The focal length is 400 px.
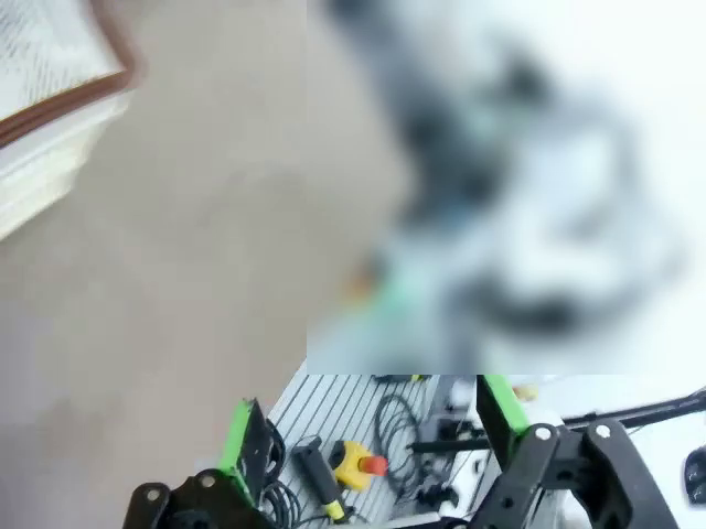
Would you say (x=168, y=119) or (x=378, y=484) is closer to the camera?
(x=168, y=119)

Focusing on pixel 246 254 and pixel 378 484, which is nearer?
pixel 246 254

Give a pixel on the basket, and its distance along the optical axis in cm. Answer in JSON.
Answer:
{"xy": [50, 77], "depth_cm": 19.4}

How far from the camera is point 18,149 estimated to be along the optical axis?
162 millimetres

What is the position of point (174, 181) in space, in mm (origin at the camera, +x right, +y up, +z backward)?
(-223, 112, -456)

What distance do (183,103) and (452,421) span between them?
98.6cm

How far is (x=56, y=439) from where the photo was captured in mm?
276

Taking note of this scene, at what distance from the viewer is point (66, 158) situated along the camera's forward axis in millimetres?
247

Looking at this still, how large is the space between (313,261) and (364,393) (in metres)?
0.375

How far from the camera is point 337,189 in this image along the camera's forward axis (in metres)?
0.731

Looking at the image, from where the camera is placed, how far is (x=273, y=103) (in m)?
0.638

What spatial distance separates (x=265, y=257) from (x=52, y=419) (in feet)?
1.165

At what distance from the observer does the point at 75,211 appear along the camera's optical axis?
34.5cm

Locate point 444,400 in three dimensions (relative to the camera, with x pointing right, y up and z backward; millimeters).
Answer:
(263, -379, -1108)

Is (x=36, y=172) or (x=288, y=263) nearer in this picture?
(x=36, y=172)

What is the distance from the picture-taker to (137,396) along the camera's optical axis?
0.361m

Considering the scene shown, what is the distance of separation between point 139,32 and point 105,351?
430 millimetres

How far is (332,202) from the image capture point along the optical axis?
2.342ft
